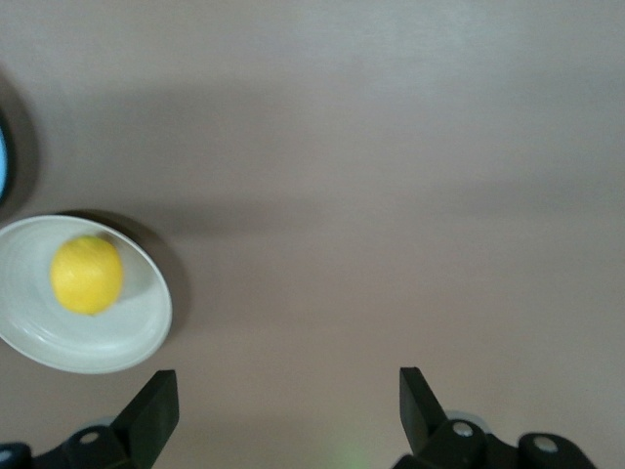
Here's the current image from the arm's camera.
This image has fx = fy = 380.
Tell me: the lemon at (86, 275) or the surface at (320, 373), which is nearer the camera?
The lemon at (86, 275)

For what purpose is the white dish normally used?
It is normally used for holding or serving food.

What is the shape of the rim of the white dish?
Round

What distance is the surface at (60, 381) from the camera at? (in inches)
18.9 inches

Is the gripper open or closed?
Open

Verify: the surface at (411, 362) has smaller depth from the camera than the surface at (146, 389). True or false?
False

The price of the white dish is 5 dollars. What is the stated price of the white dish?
5 dollars

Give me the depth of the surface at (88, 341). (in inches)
17.7 inches

